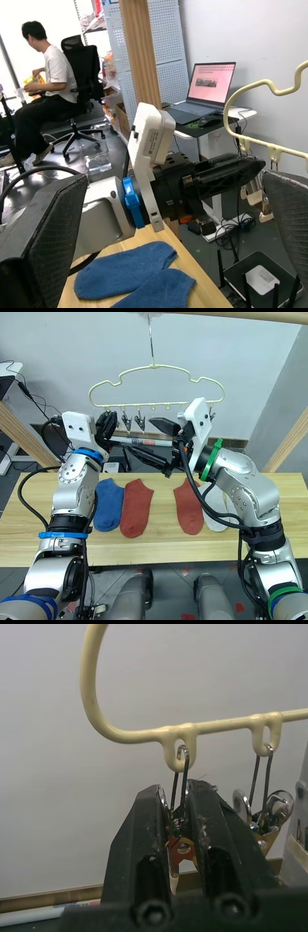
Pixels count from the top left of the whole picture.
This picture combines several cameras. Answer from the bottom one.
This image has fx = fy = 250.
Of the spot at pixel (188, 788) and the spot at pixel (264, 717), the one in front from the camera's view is the spot at pixel (188, 788).
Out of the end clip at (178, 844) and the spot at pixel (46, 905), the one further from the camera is the spot at pixel (46, 905).
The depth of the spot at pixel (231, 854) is 6 centimeters.
